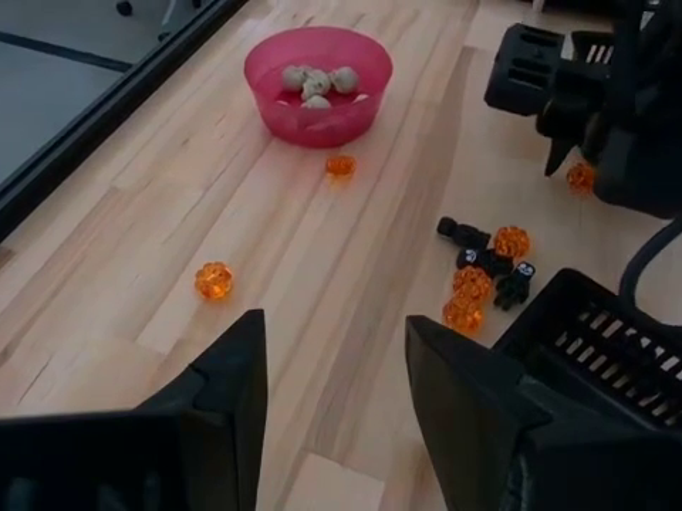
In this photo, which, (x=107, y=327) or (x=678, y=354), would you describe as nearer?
(x=678, y=354)

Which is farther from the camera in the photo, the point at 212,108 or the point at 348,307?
the point at 212,108

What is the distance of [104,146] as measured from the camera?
0.369 meters

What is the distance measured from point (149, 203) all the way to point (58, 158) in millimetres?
83

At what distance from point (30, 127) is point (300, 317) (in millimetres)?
1858

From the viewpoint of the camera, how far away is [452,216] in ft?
1.092

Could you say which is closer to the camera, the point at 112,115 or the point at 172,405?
the point at 172,405

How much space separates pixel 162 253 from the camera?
0.306 m

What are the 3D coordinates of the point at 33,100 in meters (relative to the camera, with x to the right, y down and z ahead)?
(-1.215, -0.614, 1.751)

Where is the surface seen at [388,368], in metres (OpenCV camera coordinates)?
(0.027, 0.064, 0.263)

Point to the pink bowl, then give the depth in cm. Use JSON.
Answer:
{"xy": [363, 105], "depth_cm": 35.3}

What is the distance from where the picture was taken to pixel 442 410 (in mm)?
86

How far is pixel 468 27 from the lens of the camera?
49.0 centimetres

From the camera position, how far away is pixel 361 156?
0.368 meters

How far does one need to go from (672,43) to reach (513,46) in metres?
0.089

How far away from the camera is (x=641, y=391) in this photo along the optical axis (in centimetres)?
24.3

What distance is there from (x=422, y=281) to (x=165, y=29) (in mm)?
2166

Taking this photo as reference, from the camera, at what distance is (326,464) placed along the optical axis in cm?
23.1
